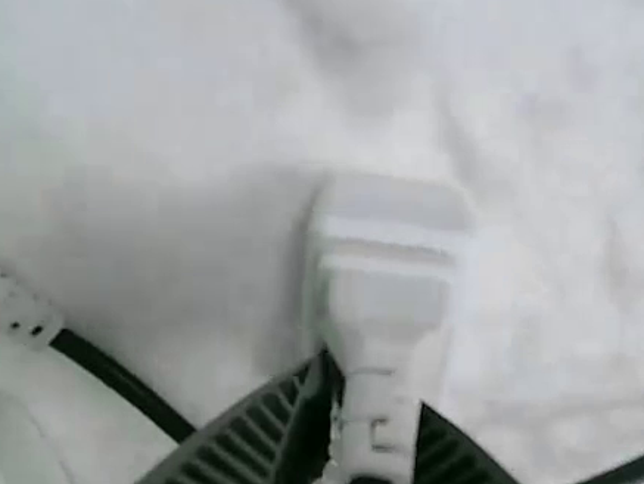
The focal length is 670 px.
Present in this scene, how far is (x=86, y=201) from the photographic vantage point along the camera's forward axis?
12.4 centimetres

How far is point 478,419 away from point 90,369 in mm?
85

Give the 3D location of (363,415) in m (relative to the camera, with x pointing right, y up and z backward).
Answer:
(0.006, -0.027, -0.102)

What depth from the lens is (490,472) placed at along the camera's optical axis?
9.6 cm

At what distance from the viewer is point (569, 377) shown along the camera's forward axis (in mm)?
145

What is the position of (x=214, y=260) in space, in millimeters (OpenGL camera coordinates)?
(-21, -4, -132)

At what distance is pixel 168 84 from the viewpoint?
4.47 inches

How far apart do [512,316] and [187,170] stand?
0.072 meters

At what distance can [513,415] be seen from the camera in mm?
150

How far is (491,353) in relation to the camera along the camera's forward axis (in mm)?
143

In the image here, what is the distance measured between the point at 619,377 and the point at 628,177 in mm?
48

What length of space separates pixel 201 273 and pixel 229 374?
1.07 inches

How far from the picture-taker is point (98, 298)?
13.6 centimetres

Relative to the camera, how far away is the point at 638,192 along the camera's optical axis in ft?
0.399

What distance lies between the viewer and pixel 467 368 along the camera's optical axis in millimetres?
144

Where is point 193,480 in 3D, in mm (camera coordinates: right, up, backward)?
(-18, -34, -96)
